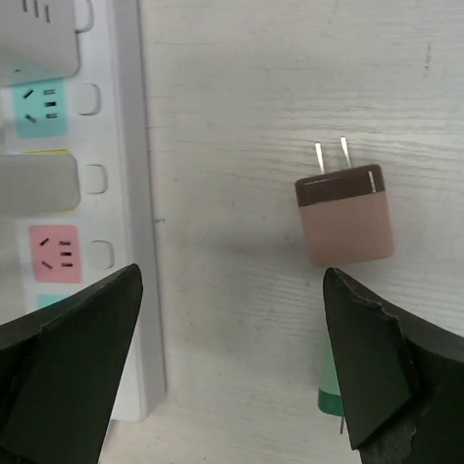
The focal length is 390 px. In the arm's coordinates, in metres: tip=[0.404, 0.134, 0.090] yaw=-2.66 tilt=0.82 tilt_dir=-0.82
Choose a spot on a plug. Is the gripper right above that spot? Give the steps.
Plug: pixel (343, 208)
Spot straight below the gripper: (271, 250)
Error right in the picture ≈ 0.041 m
Error up in the picture ≈ 0.026 m
Picture right, in the arm's axes = (cos(yaw), sin(yaw)) = (cos(-2.66), sin(-2.66)) = (-0.886, -0.463)
Picture up, in the arm's axes = (-sin(yaw), cos(yaw)) = (0.463, -0.886)
Move = error right · picture right + error up · picture up = 0.041 · (-0.886, -0.463) + 0.026 · (0.463, -0.886) = (-0.024, -0.042) m
Target = tip + move = (0.404, 0.134) + (-0.024, -0.042) = (0.380, 0.092) m
Distance to move = √((-0.024)² + (-0.042)²) = 0.048 m
Lined up (within 0.02 m)? 0.048 ≥ 0.02, so no
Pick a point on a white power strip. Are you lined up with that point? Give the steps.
White power strip: pixel (104, 135)
Spot straight below the gripper: (271, 250)
Error right in the picture ≈ -0.083 m
Error up in the picture ≈ 0.063 m
Picture right, in the arm's axes = (cos(yaw), sin(yaw)) = (cos(-2.66), sin(-2.66)) = (-0.886, -0.463)
Picture up, in the arm's axes = (-sin(yaw), cos(yaw)) = (0.463, -0.886)
Move = error right · picture right + error up · picture up = -0.083 · (-0.886, -0.463) + 0.063 · (0.463, -0.886) = (0.103, -0.017) m
Target = tip + move = (0.404, 0.134) + (0.103, -0.017) = (0.507, 0.117) m
Distance to move = √(0.103² + (-0.017)²) = 0.104 m
Lined up (within 0.02 m)? 0.104 ≥ 0.02, so no
